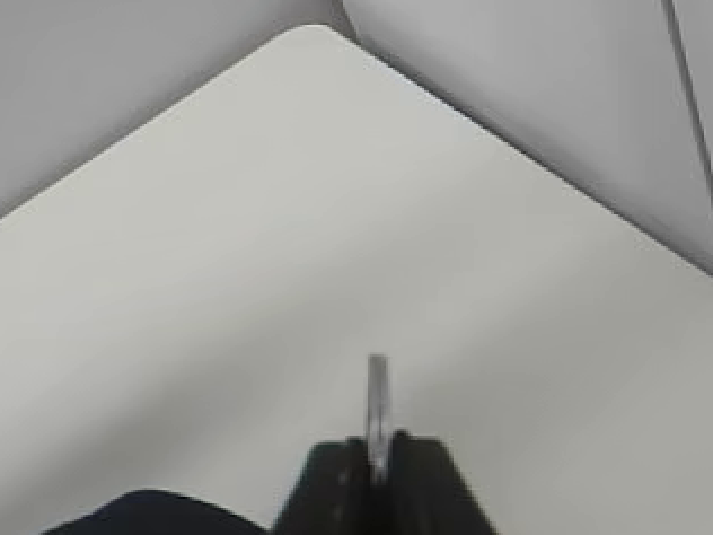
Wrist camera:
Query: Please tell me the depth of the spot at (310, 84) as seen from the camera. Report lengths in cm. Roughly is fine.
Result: 70
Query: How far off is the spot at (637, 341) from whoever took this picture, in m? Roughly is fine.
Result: 0.43
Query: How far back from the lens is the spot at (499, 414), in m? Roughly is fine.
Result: 0.44
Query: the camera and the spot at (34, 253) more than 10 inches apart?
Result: yes
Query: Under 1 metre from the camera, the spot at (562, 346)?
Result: yes
